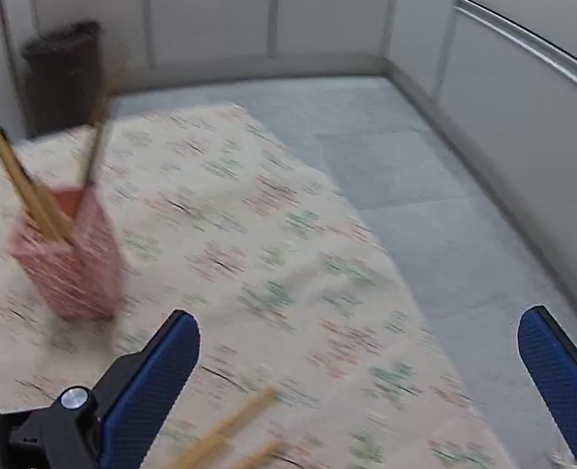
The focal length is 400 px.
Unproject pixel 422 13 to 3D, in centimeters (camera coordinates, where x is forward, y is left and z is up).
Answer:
(97.5, -37.1, 64.8)

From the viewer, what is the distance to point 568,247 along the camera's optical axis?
0.602m

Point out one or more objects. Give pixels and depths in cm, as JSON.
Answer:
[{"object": "basket", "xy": [69, 261], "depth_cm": 27.5}]

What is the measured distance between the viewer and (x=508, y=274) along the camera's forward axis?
0.698m

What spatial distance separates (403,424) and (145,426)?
242 mm

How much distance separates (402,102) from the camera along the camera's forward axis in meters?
1.205

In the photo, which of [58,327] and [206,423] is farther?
[58,327]

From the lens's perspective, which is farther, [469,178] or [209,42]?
[209,42]

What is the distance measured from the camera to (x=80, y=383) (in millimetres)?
290

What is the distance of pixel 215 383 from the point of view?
298 mm

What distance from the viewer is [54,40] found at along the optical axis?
3.150ft

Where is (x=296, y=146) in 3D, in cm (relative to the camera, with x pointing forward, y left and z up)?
(100.8, -1.8, 22.7)

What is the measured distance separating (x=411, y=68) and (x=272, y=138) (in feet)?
2.553

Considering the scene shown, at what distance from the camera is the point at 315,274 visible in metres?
0.369

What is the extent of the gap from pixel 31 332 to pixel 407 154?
3.053 ft

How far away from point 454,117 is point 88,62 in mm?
1015

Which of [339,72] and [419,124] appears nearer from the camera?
[419,124]

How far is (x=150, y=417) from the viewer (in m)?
0.082
